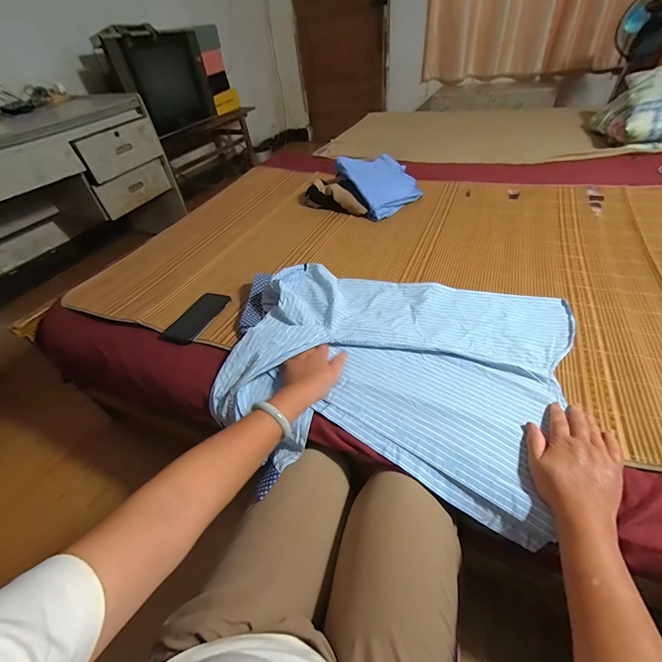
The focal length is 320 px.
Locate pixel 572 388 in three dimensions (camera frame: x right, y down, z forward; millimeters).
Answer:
(397, 94, 523)

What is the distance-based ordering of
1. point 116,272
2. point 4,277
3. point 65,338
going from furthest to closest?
1. point 4,277
2. point 116,272
3. point 65,338

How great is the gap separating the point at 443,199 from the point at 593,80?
1900mm

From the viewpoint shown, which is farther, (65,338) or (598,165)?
(598,165)

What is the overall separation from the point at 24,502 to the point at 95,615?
154.4cm

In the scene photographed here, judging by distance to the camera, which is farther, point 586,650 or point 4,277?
point 4,277

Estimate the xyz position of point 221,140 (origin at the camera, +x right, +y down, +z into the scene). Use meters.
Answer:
(-0.809, -1.399, 2.340)

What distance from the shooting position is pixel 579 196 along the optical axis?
0.953 meters

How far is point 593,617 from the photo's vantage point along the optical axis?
28.3 cm

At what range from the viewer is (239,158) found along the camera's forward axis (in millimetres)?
2490

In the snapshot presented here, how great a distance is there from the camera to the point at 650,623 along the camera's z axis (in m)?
0.280

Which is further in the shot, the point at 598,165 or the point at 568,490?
the point at 598,165

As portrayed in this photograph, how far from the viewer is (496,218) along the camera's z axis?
927mm

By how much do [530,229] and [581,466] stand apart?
0.699 meters

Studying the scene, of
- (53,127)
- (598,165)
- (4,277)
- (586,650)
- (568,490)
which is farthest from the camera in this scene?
(4,277)

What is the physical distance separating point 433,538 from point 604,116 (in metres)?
1.686

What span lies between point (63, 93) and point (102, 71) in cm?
43.3

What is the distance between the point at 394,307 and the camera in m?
0.697

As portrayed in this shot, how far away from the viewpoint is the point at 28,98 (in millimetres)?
1622

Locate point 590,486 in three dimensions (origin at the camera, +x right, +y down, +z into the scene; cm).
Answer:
(31.8, 19.1, 39.0)

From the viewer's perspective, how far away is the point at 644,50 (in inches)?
56.70

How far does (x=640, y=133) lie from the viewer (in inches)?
42.04

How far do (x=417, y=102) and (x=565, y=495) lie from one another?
2767mm
